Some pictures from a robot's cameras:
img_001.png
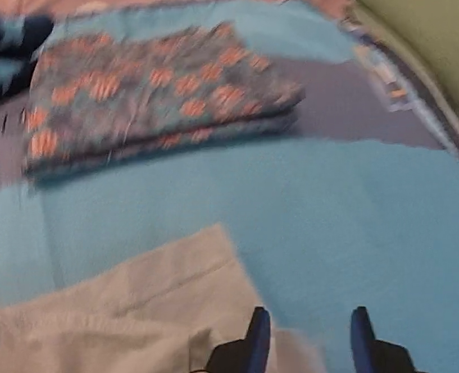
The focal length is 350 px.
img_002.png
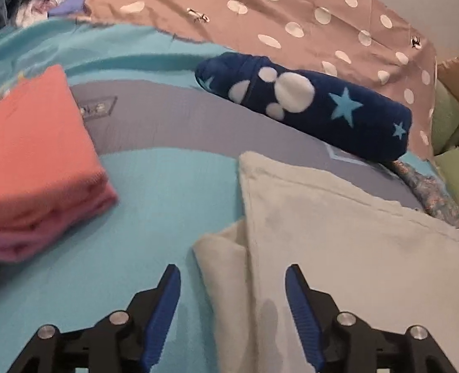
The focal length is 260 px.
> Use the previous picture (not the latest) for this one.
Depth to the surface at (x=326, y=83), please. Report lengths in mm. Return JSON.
{"answer_mm": 352}
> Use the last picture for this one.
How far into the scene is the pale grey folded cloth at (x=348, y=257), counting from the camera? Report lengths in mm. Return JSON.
{"answer_mm": 191}
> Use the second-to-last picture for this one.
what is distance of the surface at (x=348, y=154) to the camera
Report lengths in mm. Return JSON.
{"answer_mm": 264}
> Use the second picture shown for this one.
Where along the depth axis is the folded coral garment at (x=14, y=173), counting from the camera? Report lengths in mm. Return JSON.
{"answer_mm": 134}
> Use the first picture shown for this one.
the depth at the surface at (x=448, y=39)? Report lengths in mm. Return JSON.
{"answer_mm": 696}
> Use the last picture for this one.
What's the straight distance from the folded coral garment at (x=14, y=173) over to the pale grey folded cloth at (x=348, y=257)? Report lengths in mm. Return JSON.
{"answer_mm": 266}
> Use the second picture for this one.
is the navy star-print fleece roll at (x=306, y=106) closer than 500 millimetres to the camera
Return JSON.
{"answer": true}
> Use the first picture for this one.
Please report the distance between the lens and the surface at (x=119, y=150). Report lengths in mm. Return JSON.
{"answer_mm": 217}
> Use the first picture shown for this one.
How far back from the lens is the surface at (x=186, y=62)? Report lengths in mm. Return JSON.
{"answer_mm": 249}
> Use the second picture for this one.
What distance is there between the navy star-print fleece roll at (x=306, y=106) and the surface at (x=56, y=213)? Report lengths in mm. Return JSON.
{"answer_mm": 341}
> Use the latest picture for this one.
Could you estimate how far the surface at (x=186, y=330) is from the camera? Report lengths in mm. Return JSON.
{"answer_mm": 130}
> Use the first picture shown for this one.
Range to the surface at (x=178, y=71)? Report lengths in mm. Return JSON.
{"answer_mm": 242}
